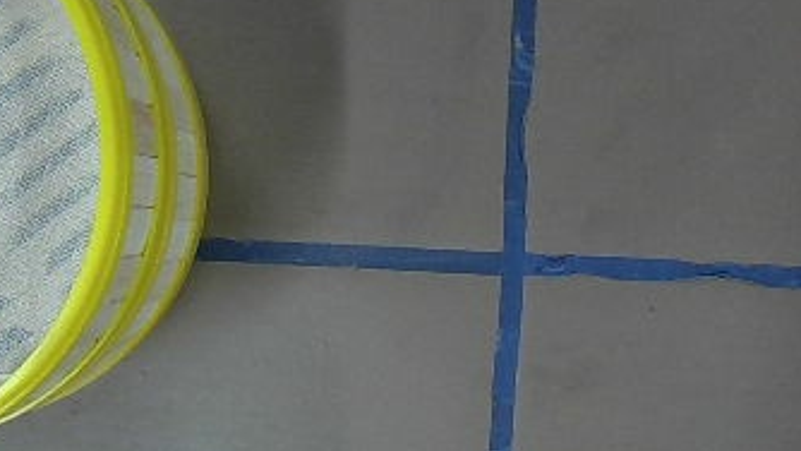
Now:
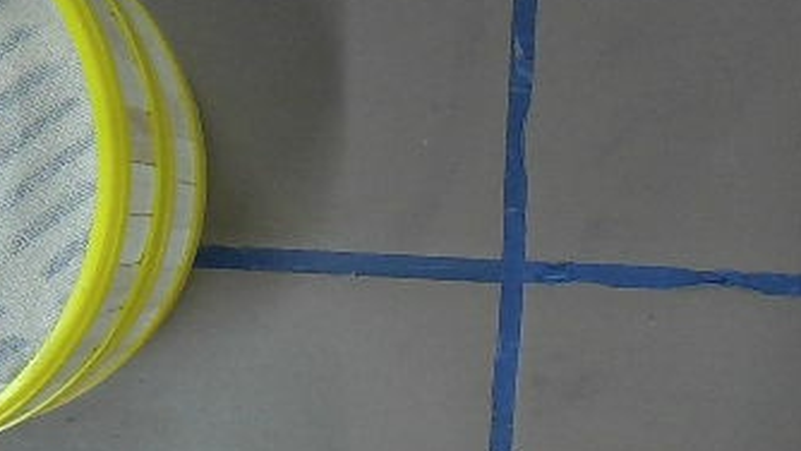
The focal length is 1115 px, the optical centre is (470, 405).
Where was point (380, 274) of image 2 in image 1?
[380, 267]
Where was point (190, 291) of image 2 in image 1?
[192, 283]
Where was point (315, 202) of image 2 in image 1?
[316, 195]
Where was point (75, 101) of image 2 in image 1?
[78, 94]
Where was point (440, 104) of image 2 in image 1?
[440, 97]
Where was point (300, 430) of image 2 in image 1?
[302, 422]
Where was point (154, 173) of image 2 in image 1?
[156, 166]
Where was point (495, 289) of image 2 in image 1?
[495, 281]
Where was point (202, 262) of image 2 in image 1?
[204, 255]
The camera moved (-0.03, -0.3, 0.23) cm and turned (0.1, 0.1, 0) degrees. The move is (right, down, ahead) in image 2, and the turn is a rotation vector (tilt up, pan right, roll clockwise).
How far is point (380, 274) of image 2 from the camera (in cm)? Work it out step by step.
Match in image 1: (380, 267)
Lens distortion: small
Corrected for the turn = (380, 267) rotated by (-0.1, -0.1, 0) degrees = (378, 269)
Disparity in y = 269 − 274 = -5 px, too small to triangulate
Estimated depth ≈ 48.9 cm
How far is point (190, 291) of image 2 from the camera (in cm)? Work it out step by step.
Match in image 1: (192, 283)
Lens distortion: small
Corrected for the turn = (192, 283) rotated by (-0.1, -0.1, 0) degrees = (190, 285)
Disparity in y = 285 − 291 = -6 px, too small to triangulate
Estimated depth ≈ 48.9 cm
